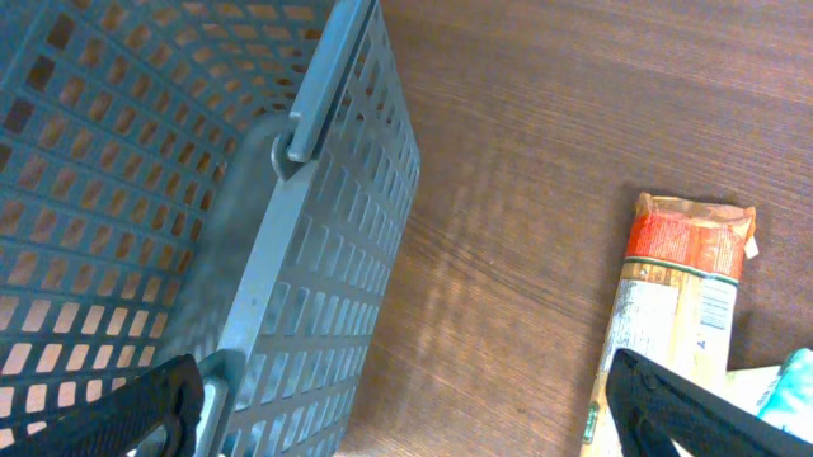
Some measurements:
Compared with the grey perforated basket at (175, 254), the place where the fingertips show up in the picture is lower.
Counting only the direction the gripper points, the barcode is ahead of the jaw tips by 20.2 centimeters.
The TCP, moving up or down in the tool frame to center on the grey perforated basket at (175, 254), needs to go 14.7 centimeters down.
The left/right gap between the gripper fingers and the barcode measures 25.0 centimeters to the right.
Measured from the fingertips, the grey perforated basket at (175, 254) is 42.7 centimeters away.
